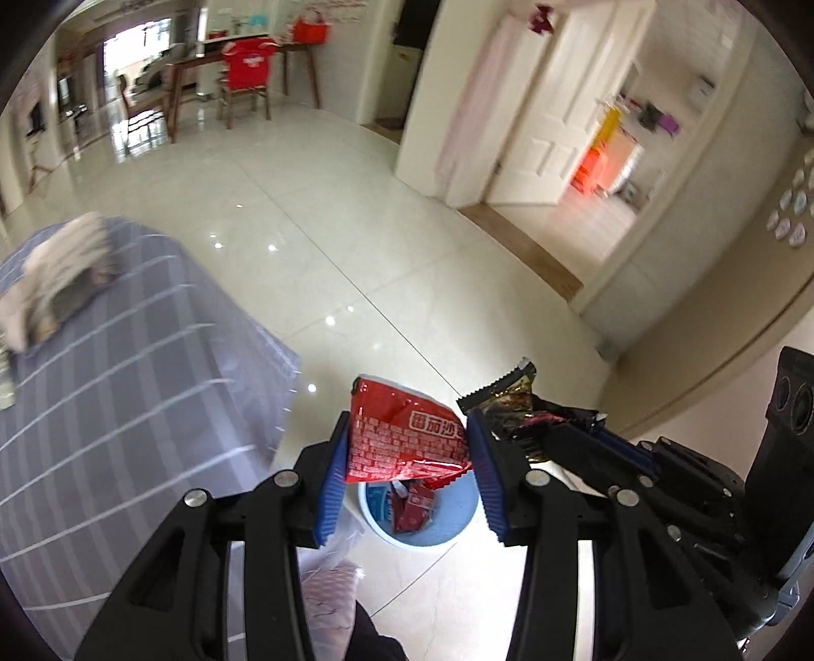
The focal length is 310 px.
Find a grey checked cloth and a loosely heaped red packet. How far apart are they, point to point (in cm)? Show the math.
Grey checked cloth: pixel (159, 393), depth: about 11.9 cm
Loosely heaped red packet: pixel (405, 434), depth: about 10.3 cm
Difference in the image plane: about 12.4 cm
Depth difference = 11.9 - 10.3 = 1.6 cm
Distance = sqrt(difference in the image plane^2 + depth difference^2) = sqrt(12.4^2 + 1.6^2) = 12.5 cm
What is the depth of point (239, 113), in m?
2.023
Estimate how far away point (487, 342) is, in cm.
111.3
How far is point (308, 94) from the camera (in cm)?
227.2
